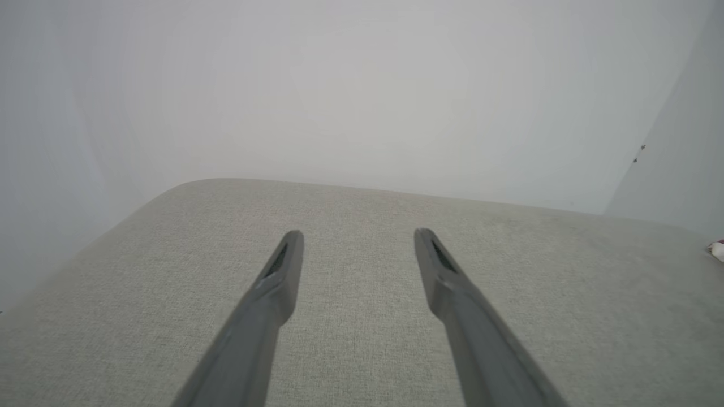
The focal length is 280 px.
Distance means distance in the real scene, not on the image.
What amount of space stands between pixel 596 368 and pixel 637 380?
0.034 meters

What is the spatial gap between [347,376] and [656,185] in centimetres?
108.3

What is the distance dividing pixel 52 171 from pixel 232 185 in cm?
48.9

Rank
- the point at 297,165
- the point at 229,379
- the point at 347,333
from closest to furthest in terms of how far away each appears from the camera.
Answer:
1. the point at 229,379
2. the point at 347,333
3. the point at 297,165

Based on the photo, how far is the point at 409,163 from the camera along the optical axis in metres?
0.681

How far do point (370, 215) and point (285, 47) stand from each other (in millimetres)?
399

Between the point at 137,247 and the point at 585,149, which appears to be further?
the point at 585,149

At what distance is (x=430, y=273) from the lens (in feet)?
0.264

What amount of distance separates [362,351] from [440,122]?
538 mm

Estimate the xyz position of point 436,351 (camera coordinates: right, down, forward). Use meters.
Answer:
(0.063, 0.132, 0.228)

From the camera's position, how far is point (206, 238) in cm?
34.0

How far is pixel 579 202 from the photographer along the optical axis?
744 millimetres

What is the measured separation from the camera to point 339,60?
22.66 inches

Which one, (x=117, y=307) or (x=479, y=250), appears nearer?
(x=117, y=307)

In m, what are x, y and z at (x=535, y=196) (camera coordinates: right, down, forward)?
(0.462, 0.011, 0.731)

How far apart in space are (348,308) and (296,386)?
7.6 cm

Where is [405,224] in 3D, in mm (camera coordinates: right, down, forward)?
(61, 44, 387)

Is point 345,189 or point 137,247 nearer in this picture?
point 137,247

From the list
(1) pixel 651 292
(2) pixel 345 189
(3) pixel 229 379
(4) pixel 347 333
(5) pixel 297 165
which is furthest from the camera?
(5) pixel 297 165

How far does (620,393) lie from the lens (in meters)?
0.206

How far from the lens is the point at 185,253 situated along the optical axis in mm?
312

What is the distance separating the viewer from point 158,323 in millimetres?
230

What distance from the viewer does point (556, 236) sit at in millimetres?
378
